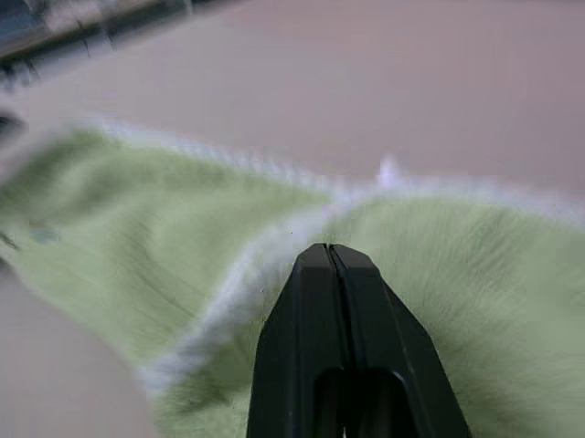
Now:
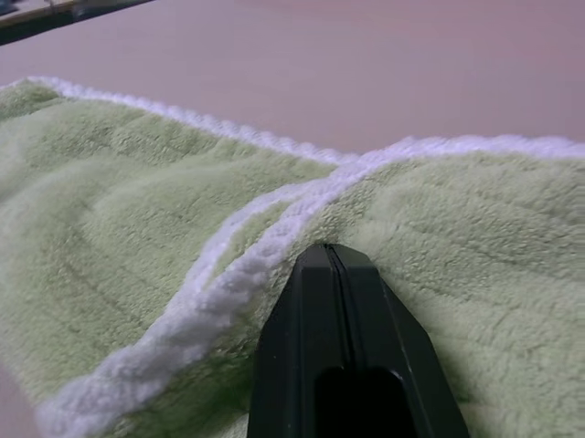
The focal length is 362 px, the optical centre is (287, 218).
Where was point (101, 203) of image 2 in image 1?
[172, 210]
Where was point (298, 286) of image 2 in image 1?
on the gripper
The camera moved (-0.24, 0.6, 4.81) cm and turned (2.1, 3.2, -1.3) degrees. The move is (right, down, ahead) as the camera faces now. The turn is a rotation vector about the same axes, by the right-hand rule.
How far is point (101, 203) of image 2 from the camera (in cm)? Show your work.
Match in image 1: (172, 210)
Lens distortion: small
With the camera's turn undone = (172, 210) rotated by (-2.1, -3.2, 1.3) degrees = (149, 220)
Shift in x = 149 - 101 = 48 px
Pixels from centre = 149 - 287 = -138 px
Depth = (focal length · move right - pixels from centre · move ahead) / shift = (362 · (-0.24) - (-138) · 4.81) / 48 = (-86.88 - (-663.78)) / 48 = 576.9 / 48 = 12.0 cm
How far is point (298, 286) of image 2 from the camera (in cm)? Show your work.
Match in image 1: it moves with the camera, so can't triangulate
Estimated depth ≈ 6.7 cm
